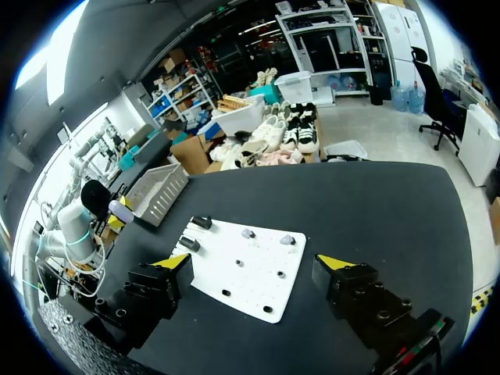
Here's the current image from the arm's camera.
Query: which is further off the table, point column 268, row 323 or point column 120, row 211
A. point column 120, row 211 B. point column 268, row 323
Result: A
